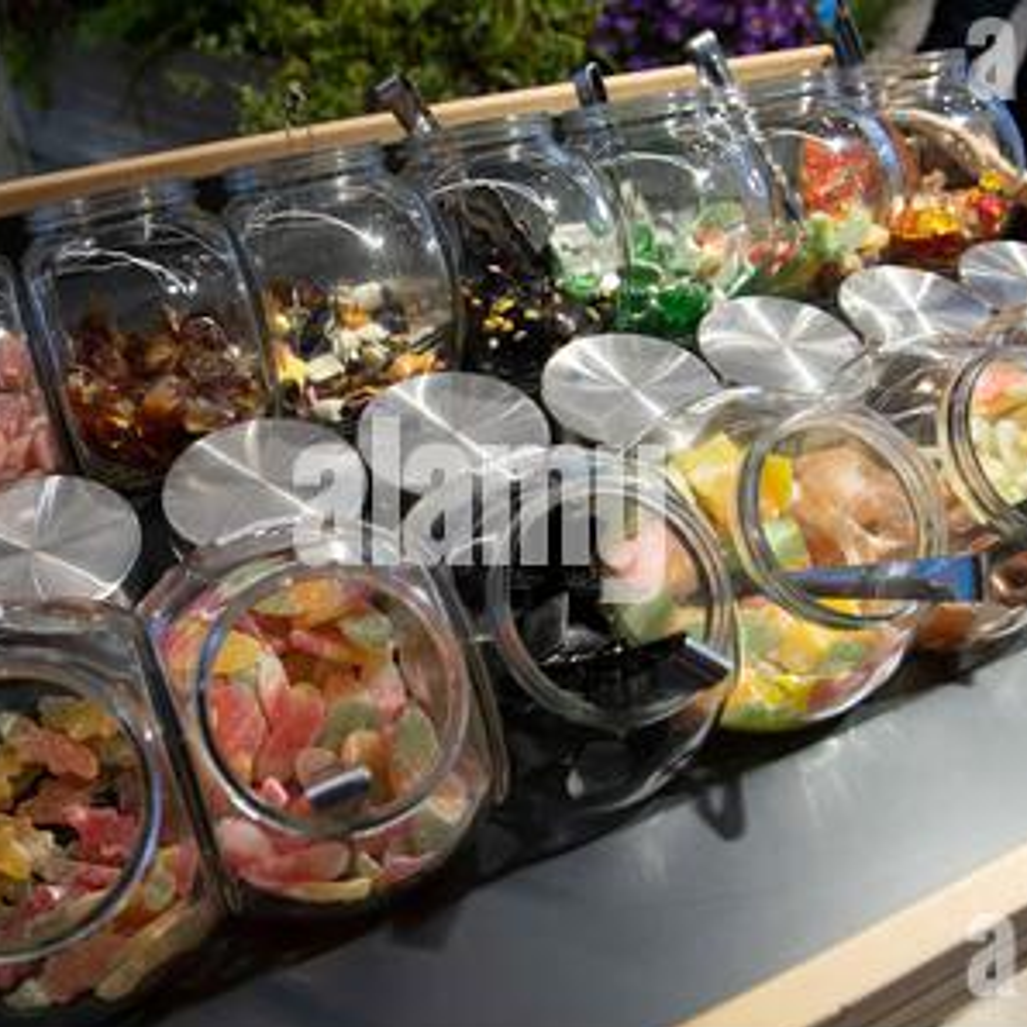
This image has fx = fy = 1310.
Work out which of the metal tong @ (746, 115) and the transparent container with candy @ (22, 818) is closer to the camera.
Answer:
The closer one is the transparent container with candy.
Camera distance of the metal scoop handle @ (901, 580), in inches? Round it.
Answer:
27 inches or so.
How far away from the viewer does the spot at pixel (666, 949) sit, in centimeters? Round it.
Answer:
Looks like 68 centimeters.
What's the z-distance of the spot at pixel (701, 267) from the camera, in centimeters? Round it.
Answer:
Somewhere near 102 centimeters.
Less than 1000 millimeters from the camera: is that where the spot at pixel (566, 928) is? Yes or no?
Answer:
yes
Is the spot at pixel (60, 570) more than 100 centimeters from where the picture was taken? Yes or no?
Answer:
no
